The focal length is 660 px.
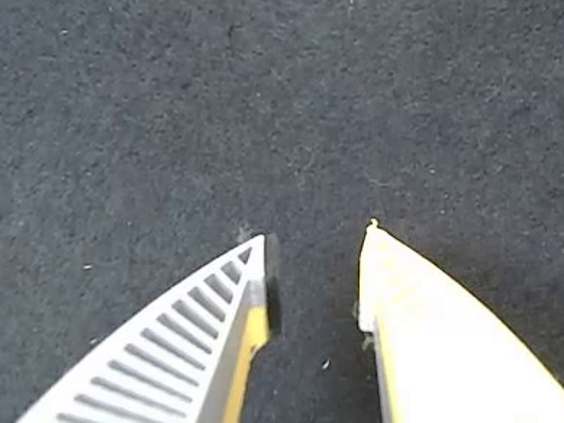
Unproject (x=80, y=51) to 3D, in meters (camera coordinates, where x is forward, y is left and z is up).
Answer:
(0.161, 0.049, 0.039)

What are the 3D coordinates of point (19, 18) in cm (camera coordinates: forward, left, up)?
(16.3, 6.5, 4.8)

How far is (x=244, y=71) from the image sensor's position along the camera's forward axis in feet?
0.52

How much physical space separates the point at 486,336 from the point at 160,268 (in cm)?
8.1

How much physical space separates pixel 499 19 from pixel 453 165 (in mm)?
37

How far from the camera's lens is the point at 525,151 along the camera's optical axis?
0.15 metres

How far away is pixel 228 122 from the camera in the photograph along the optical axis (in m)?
0.16

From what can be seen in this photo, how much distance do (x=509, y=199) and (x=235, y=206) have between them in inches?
2.48

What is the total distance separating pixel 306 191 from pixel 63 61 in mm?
68

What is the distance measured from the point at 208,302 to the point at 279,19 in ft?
0.25

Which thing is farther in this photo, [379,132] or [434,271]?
[379,132]

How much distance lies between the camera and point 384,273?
0.12 m

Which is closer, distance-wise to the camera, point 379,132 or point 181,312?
point 181,312

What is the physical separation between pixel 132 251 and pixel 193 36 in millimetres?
53

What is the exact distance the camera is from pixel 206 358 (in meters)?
0.10

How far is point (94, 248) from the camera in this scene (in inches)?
6.19

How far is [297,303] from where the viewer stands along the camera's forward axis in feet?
0.50

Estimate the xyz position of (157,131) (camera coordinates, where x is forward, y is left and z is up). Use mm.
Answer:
(158, 30, 19)

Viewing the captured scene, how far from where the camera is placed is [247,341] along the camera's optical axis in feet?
0.38

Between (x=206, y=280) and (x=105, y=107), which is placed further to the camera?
(x=105, y=107)

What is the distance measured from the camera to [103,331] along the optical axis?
0.511 ft
